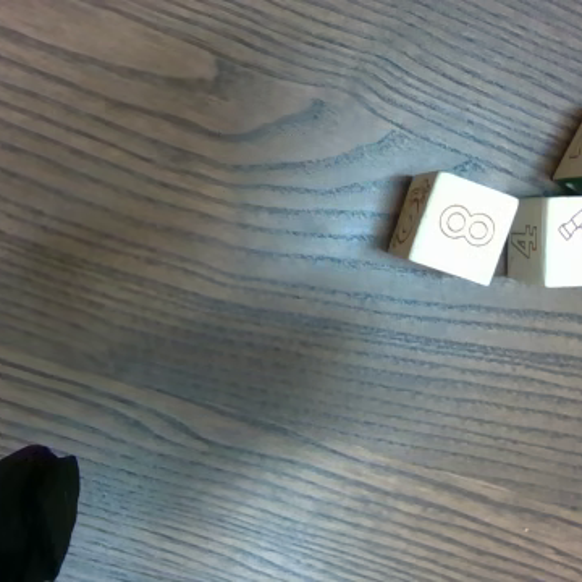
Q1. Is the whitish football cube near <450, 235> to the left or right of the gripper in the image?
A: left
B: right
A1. B

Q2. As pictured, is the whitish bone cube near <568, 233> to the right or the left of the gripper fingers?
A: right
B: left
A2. A

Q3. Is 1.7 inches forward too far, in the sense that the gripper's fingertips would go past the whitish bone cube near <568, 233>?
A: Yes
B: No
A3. B

